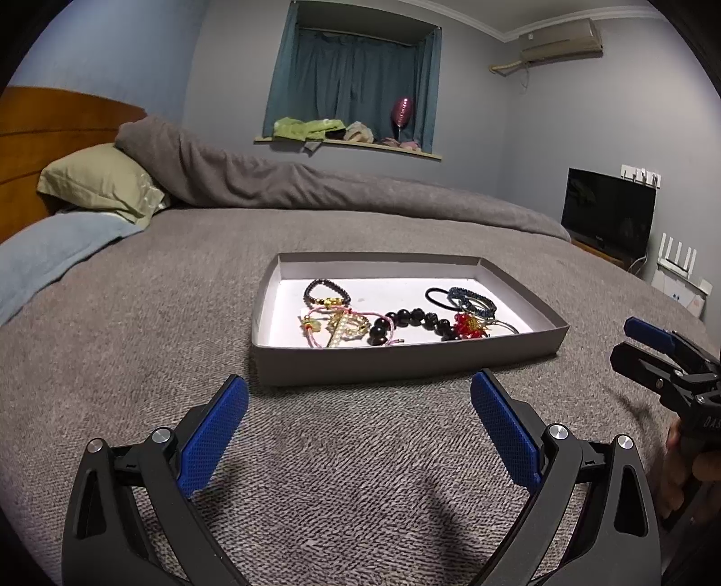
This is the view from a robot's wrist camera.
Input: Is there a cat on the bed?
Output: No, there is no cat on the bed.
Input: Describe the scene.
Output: A shallow box holding several bracelets sits on a bed with a grey cover, with gripper jaws in the foreground. Pillows and a wooden headboard are on the left, and a television is on the right. At the back, a window with blue-green curtains has items on its sill, and an air conditioner hangs high on the wall.
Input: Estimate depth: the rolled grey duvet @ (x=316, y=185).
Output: 83 centimetres.
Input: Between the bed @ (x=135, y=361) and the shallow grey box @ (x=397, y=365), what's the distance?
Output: 21 centimetres.
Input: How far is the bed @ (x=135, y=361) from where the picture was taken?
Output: 17 centimetres.
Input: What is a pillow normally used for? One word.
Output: Sleeping
